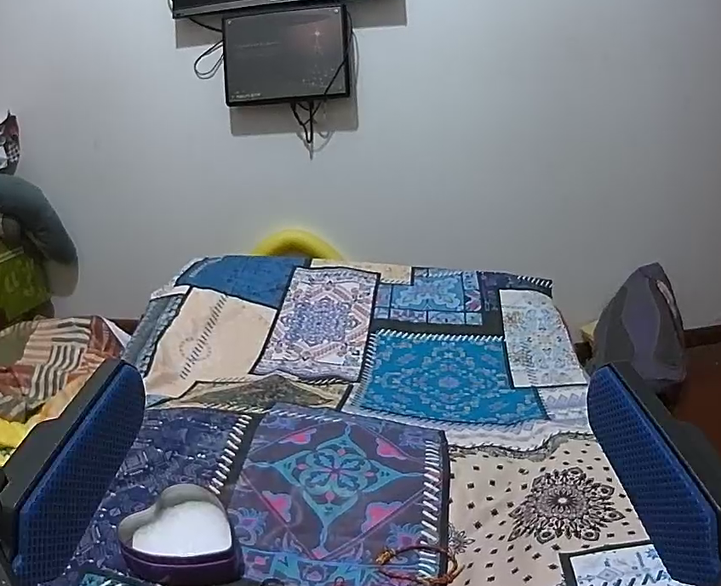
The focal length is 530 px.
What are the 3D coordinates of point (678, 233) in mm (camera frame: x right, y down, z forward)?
(1121, -176, 1608)

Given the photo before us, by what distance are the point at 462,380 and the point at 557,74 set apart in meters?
1.163

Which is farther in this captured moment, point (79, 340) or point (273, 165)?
point (273, 165)

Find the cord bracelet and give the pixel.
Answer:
(421,564)

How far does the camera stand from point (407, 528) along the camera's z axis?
428 millimetres

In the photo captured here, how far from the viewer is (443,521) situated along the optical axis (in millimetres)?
433

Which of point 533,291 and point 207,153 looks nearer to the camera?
point 533,291

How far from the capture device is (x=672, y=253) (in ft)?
5.363

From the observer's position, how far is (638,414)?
0.303 ft

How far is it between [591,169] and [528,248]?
336 mm

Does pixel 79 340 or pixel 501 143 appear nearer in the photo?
pixel 79 340

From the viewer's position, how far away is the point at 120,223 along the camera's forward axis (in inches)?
68.35

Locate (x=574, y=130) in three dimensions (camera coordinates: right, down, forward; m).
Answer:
(0.686, -0.503, 1.522)

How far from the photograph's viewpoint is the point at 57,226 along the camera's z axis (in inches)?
64.88

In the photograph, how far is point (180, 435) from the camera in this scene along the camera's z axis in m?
0.516

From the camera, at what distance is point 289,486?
463 millimetres

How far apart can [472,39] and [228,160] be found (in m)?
0.874

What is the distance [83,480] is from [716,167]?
1992mm

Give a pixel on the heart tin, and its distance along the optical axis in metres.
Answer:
[180, 534], 0.387 metres
